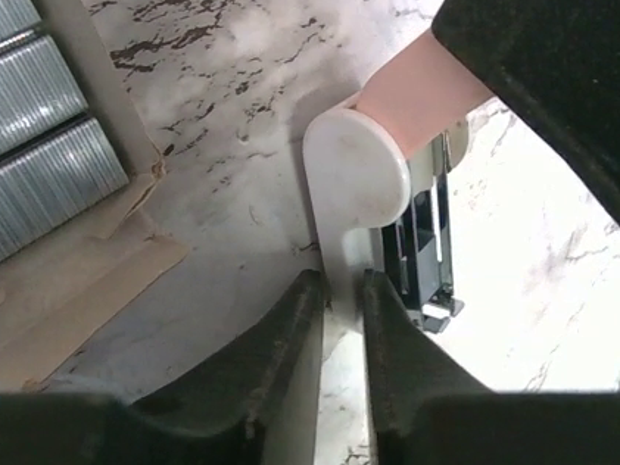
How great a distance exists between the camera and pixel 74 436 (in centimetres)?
3.5

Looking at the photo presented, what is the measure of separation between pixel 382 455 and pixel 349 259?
3.90 inches

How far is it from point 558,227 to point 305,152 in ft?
0.44

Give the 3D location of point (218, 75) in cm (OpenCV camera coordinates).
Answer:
(-1.7, -3.0, 12.4)

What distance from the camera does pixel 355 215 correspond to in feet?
0.44

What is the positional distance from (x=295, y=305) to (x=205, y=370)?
3.1 cm

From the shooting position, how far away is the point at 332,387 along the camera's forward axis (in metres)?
0.17

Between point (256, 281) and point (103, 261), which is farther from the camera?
point (256, 281)

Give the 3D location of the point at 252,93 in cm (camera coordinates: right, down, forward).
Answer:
(-1.1, -2.8, 13.0)

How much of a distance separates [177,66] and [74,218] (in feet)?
0.11

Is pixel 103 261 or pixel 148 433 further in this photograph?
pixel 103 261

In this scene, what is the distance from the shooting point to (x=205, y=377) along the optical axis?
3.43 inches

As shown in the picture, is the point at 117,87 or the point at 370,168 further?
the point at 370,168

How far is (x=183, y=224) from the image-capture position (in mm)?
128

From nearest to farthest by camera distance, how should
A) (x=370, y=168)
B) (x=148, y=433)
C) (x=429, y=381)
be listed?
(x=148, y=433)
(x=429, y=381)
(x=370, y=168)

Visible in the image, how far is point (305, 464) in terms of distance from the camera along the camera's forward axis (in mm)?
115

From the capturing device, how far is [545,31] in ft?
0.26

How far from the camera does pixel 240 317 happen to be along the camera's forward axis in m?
0.14

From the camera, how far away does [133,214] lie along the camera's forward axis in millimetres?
114

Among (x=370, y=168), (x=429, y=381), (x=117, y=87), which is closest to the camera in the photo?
(x=429, y=381)

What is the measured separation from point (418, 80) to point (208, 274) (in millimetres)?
59

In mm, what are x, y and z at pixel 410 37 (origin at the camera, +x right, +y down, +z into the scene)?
(25, -48, 154)

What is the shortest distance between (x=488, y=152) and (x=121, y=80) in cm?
11.5
